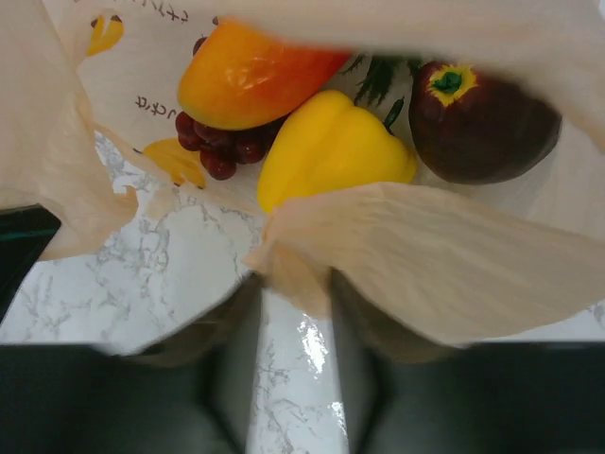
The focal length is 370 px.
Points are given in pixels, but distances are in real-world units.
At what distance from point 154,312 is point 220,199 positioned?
10.2 centimetres

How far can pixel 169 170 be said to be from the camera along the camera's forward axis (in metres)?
0.292

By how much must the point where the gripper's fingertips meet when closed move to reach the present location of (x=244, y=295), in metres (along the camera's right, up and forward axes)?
(-0.015, 0.000, -0.035)

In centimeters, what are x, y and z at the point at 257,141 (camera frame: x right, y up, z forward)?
(-2.8, 5.7, 24.2)

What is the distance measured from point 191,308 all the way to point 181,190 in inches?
3.61

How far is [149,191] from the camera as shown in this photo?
0.298 metres

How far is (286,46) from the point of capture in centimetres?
18.4

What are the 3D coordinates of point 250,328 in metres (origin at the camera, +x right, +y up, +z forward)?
(-0.013, -0.026, 0.097)

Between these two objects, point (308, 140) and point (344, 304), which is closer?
point (344, 304)

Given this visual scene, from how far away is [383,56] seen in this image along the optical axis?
259mm

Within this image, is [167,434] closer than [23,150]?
Yes

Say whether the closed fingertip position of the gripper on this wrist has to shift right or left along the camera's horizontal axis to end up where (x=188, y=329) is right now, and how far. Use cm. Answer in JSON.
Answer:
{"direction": "left", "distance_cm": 2.5}

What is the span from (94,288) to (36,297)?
61mm

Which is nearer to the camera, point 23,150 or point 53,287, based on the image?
point 23,150

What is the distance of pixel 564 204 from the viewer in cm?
21.9

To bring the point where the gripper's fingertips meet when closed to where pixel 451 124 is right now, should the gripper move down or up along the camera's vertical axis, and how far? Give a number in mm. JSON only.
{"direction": "up", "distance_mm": 69}

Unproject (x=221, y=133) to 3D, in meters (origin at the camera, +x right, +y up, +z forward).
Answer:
(-0.051, 0.060, 0.236)

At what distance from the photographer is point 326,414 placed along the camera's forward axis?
9.54 inches

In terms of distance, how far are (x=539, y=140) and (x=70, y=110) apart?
0.679 feet

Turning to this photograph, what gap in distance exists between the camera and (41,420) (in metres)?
0.030

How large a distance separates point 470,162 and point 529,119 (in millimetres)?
31

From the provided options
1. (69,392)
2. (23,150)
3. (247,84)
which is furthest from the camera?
(247,84)

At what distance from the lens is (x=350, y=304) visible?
10.6 centimetres

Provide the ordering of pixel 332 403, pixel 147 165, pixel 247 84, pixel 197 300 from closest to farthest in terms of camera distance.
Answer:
pixel 247 84 < pixel 332 403 < pixel 197 300 < pixel 147 165

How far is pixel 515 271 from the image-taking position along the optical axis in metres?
0.208

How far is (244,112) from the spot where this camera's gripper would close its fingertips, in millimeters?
100

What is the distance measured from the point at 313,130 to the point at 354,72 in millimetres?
94
